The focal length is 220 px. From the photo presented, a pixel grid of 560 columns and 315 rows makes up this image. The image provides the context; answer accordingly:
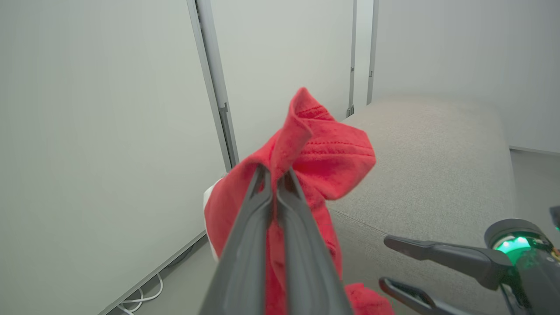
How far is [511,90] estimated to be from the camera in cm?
95.3

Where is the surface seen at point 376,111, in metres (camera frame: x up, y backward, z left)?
(0.175, -0.935, -0.423)

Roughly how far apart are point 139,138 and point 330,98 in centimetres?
109.3

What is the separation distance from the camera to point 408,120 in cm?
77.3

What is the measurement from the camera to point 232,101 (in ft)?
2.541

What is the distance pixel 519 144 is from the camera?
1.022m

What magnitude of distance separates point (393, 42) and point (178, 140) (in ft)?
4.266

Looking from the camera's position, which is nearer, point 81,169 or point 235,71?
point 81,169

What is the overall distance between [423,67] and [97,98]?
145.6 centimetres

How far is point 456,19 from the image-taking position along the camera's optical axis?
99.4 cm

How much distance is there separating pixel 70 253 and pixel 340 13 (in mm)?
1513

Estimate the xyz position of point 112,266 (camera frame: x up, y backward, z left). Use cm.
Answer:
(-31.5, -55.8, 45.8)

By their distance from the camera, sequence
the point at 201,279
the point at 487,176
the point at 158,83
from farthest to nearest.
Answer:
the point at 201,279 → the point at 158,83 → the point at 487,176

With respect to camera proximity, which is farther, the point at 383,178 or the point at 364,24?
the point at 364,24

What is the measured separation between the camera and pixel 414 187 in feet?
1.473

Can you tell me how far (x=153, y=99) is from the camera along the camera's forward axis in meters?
0.565

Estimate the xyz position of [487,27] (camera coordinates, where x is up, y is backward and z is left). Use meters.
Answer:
(0.573, -0.927, -0.955)

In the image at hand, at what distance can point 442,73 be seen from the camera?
1122 mm

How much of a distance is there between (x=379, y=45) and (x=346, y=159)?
4.899ft

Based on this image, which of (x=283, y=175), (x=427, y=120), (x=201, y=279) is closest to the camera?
(x=283, y=175)

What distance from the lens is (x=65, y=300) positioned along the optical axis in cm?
47.9

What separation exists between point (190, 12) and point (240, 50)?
0.197 metres

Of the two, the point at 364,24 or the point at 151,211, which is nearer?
the point at 151,211
